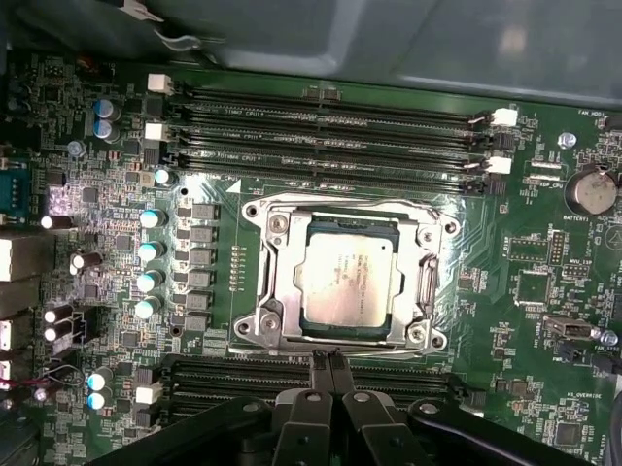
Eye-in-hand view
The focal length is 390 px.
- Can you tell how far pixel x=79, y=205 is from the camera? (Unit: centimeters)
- Approx. 17.9 cm.
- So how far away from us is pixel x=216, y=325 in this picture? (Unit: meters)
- Approx. 0.186 m.
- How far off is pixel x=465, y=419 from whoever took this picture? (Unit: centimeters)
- Approx. 9.8 cm.
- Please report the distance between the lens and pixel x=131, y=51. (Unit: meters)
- Approx. 0.169 m.
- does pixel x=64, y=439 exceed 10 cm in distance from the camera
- Yes.
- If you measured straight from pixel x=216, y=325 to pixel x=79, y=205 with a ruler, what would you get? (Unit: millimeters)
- Approx. 86 mm.
